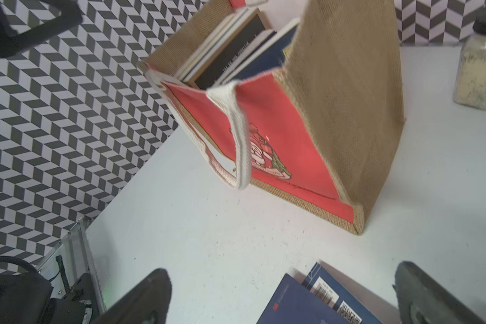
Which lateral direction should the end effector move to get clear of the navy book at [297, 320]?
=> Left.
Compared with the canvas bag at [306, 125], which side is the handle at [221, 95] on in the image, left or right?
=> Left.
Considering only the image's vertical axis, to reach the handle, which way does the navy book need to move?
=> Up.
